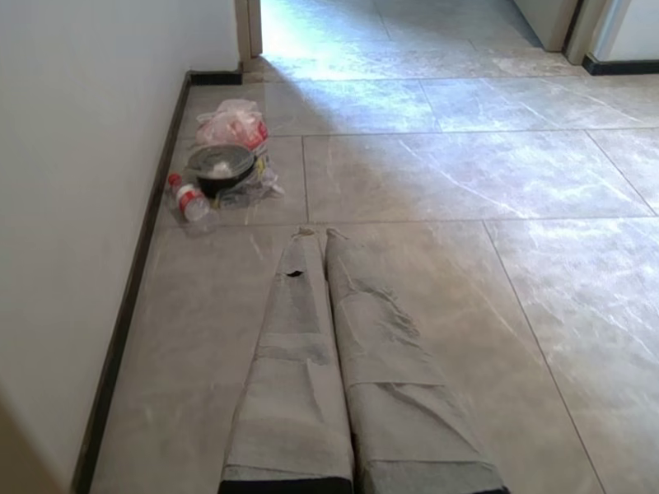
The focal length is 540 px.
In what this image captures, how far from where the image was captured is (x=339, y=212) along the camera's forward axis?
1297 millimetres

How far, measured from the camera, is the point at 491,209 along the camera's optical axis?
4.344 feet

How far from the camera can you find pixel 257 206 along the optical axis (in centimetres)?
130.5

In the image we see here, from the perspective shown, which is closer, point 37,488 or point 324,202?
point 37,488

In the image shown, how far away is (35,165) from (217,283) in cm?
49.1

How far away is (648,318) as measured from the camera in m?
1.073

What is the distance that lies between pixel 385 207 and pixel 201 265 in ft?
1.524

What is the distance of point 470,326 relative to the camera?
1036 millimetres

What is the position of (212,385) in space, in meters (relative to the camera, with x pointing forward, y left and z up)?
(0.901, 0.203, -0.239)

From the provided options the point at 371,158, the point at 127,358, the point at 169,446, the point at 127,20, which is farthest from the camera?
the point at 371,158

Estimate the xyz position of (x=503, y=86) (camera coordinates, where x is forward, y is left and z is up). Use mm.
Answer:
(1856, -564, 522)

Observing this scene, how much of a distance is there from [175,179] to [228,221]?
0.598 feet

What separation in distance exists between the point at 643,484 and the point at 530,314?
1.120 ft

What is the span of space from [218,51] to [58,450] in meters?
1.417

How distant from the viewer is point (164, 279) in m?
1.093

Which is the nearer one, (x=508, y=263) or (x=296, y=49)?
(x=508, y=263)

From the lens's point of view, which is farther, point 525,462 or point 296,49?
point 296,49

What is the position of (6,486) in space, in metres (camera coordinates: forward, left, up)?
(0.268, 0.175, -0.129)

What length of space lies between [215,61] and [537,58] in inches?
45.27

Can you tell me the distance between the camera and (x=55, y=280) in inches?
27.85

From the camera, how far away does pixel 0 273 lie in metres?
0.565

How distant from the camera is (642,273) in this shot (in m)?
1.168

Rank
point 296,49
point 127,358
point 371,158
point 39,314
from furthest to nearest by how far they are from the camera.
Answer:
point 296,49
point 371,158
point 127,358
point 39,314
